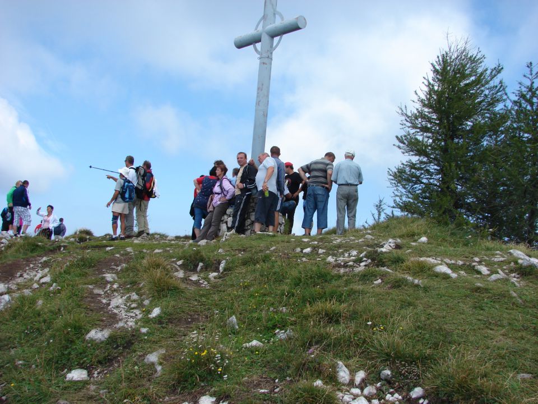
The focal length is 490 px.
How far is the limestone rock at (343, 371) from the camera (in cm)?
439.8
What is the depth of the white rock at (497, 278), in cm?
655.9
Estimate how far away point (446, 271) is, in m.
6.590
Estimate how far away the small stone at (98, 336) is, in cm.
563.3
